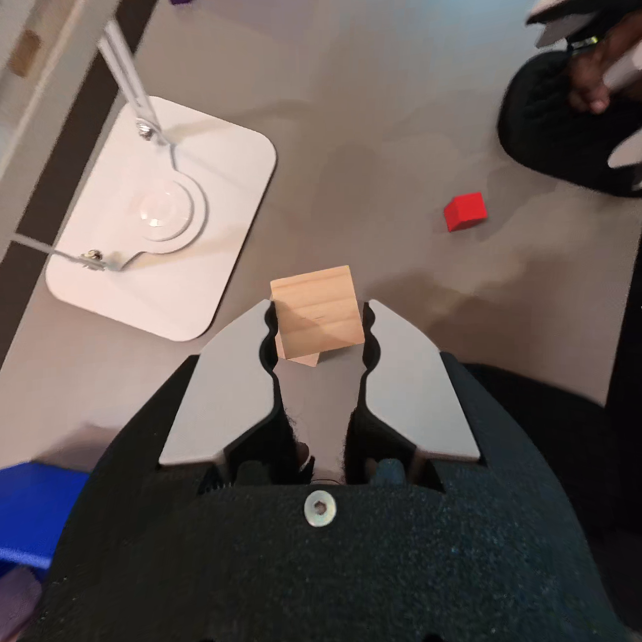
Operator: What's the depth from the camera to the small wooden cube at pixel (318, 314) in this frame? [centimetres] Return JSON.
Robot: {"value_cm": 13}
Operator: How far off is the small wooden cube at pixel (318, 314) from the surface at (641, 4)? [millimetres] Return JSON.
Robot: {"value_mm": 297}
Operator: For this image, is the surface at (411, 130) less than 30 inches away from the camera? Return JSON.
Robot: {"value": true}
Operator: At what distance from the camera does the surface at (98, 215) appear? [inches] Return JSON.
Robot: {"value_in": 11}
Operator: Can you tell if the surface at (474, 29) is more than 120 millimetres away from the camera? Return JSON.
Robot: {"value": true}
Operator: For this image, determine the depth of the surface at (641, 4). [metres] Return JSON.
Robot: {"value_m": 0.18}
